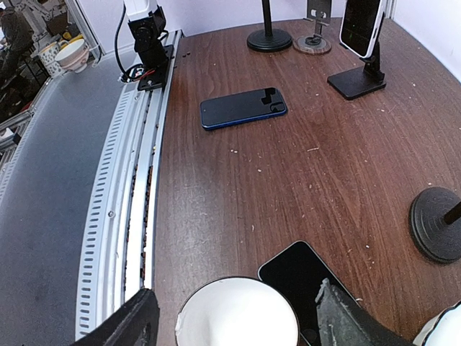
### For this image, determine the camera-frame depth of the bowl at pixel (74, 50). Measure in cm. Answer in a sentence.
The bowl at pixel (74, 50) appears at a camera distance of 59.4 centimetres.

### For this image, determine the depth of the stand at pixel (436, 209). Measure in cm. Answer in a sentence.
The stand at pixel (436, 209) appears at a camera distance of 25.1 centimetres.

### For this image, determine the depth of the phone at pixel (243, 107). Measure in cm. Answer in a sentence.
The phone at pixel (243, 107) appears at a camera distance of 41.9 centimetres.

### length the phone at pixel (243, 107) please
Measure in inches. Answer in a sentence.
The span of the phone at pixel (243, 107) along its longest direction is 5.8 inches.

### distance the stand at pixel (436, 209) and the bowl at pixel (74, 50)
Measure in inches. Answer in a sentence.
The 3D distance between the stand at pixel (436, 209) and the bowl at pixel (74, 50) comes to 37.6 inches.

